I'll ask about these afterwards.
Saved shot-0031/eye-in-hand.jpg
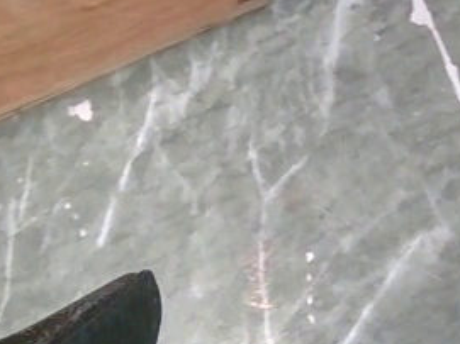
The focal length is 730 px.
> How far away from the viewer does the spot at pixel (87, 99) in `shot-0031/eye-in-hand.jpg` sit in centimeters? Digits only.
38.8
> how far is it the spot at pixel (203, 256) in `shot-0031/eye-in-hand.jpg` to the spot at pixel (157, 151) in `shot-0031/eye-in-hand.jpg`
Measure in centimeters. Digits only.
5.8
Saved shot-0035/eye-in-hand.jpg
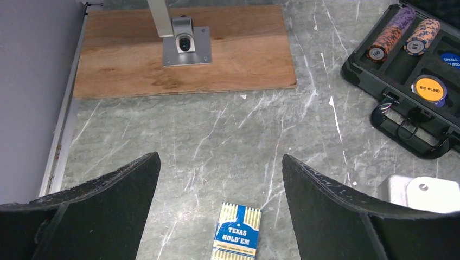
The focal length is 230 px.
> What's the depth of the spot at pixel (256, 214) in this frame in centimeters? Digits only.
37.0
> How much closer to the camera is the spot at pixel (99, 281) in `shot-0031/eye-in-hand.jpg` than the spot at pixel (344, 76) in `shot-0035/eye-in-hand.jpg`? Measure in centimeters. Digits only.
11.8
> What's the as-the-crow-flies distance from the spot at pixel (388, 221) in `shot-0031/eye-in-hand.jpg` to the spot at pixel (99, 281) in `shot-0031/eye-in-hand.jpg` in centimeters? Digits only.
14.2
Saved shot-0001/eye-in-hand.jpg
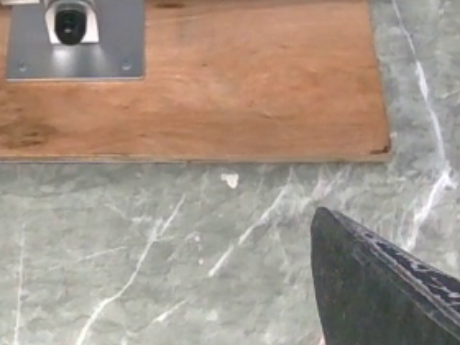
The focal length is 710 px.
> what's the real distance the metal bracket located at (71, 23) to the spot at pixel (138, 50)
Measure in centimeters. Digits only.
5.9
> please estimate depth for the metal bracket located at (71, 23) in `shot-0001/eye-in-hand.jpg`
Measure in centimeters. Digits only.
47.1
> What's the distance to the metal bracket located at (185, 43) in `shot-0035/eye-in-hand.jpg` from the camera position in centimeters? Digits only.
44.5
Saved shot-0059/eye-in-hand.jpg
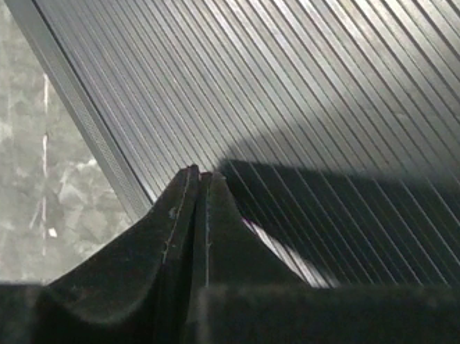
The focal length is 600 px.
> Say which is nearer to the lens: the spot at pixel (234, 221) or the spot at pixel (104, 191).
spot at pixel (234, 221)
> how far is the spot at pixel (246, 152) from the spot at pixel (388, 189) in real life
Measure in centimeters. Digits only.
3.5
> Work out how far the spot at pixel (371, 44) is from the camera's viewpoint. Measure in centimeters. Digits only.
12.0
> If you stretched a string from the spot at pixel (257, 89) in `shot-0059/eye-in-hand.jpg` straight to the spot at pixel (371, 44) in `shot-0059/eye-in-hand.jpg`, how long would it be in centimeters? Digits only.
3.0
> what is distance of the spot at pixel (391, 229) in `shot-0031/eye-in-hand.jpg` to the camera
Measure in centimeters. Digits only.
34.7
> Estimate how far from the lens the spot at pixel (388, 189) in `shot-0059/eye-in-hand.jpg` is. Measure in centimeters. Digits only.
12.6
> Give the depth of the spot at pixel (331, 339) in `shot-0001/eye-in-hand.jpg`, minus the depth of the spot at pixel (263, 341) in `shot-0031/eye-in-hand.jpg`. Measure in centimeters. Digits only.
-20.8
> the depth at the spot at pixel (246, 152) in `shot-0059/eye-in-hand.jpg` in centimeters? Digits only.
14.5
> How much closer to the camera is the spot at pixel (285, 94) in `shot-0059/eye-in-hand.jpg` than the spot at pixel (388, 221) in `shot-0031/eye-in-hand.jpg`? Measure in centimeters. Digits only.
21.3
